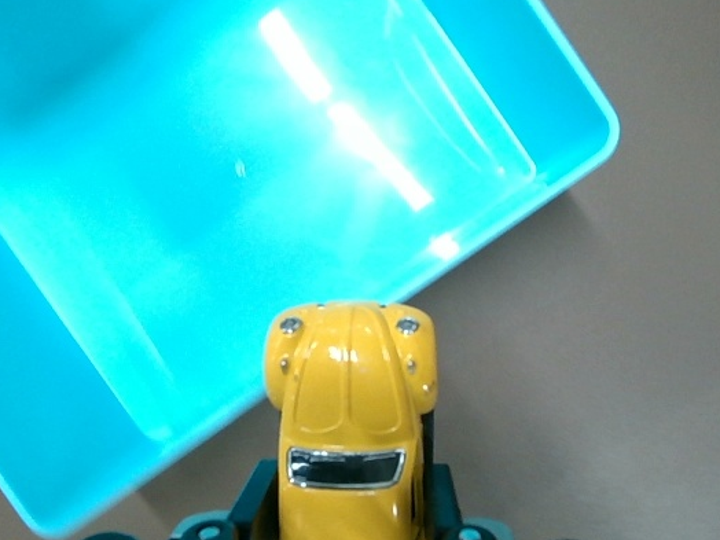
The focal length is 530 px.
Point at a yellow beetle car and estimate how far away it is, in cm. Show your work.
Location: (349, 366)
Edges: (279, 467), (425, 467)
Span in the image = 425 - 279 = 146 px
Actual span ~ 3.8 cm
Distance from the camera = focal length * actual span / span in the image = 530 * 3.8 / 146 = 13.8 cm
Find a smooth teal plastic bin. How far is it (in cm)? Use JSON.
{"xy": [184, 158], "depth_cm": 33.0}
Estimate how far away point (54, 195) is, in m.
0.34
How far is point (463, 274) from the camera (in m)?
0.33
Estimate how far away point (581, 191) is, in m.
0.32
